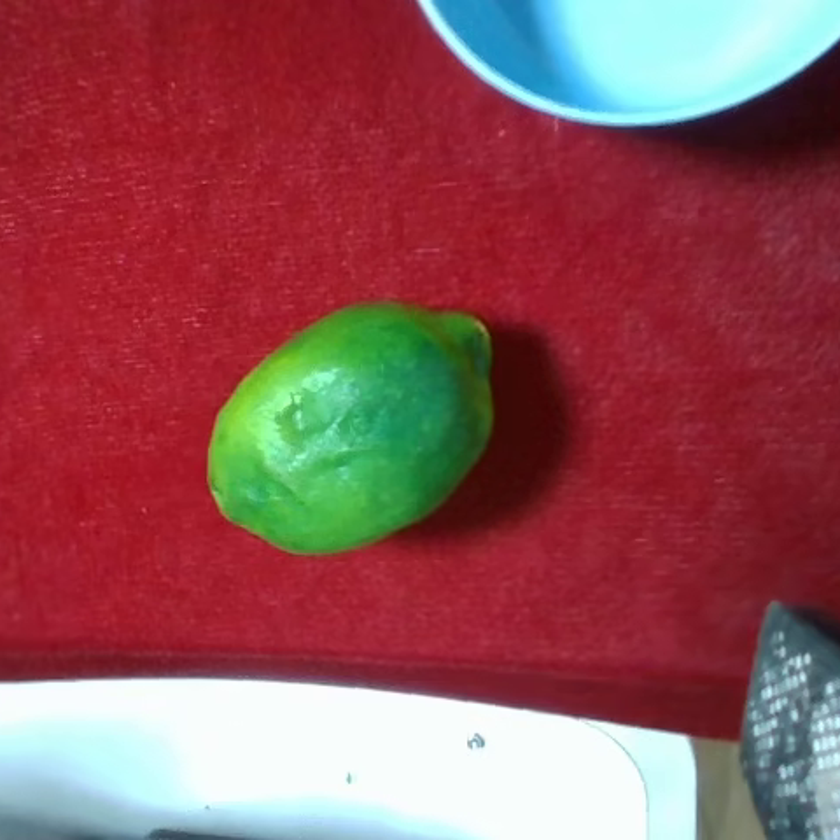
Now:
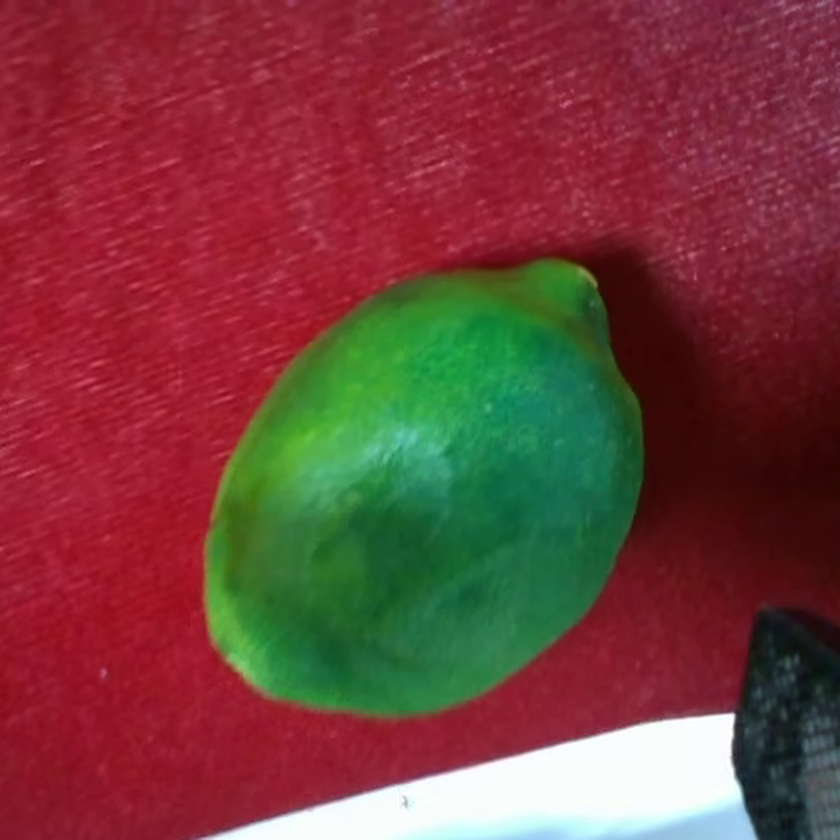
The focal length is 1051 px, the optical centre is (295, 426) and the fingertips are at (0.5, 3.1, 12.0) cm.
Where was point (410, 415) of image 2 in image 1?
[339, 360]
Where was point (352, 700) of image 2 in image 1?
[267, 524]
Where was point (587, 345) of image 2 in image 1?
[454, 358]
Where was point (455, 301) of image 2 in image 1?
[387, 312]
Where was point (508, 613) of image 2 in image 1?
[362, 487]
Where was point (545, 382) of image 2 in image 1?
[417, 365]
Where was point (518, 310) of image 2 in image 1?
[420, 326]
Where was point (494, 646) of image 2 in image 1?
[350, 509]
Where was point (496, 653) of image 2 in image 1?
[351, 514]
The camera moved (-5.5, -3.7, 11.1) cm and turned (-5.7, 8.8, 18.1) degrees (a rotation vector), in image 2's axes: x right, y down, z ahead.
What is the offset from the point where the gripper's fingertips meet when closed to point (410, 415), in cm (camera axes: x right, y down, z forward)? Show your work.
In image 1: (339, 360)
Lens distortion: small
Without the rotation = (339, 360) rotated by (5.7, -8.8, -18.1) degrees = (139, 270)
Parallax in x = 139 - 410 = -271 px
Pixels from centre = 139 - 295 = -156 px
Depth = (focal length * move right - pixels from centre * move ahead) / parallax = (1051 * (-5.5) - (-156) * 11.1) / (-271) = (-5780.5 - (-1731.6)) / (-271) = -4048.9 / (-271) = 14.9 cm
Right of the camera = (x - centre x) * depth / focal length = (410 - 295) * 14.9 / 1051 = 1.6 cm
Down from the camera = (y - centre y) * depth / focal length = (415 - 426) * 14.9 / 1051 = -0.2 cm
From the fingertips = (right, down, depth) - fingertips = (1.6, -0.2, 14.9) - (0.5, 3.1, 12.0) = (1.1, -3.3, 2.9) cm
Between the fingers? no
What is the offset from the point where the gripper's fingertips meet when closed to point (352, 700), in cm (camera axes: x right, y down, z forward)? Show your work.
In image 1: (267, 524)
Lens distortion: small
Without the rotation = (267, 524) rotated by (5.7, -8.8, -18.1) degrees = (123, 451)
Parallax in y = 451 - 700 = -249 px
Pixels from centre = 451 - 426 = 25 px
Depth = (focal length * move down - pixels from centre * move ahead) / parallax = (1051 * (-3.7) - 25 * 11.1) / (-249) = (-3888.7 - 277.5) / (-249) = -4166.2 / (-249) = 16.7 cm
Right of the camera = (x - centre x) * depth / focal length = (352 - 295) * 16.7 / 1051 = 0.9 cm
Down from the camera = (y - centre y) * depth / focal length = (700 - 426) * 16.7 / 1051 = 4.4 cm
From the fingertips = (right, down, depth) - fingertips = (0.9, 4.4, 16.7) - (0.5, 3.1, 12.0) = (0.4, 1.3, 4.7) cm
Between the fingers? no
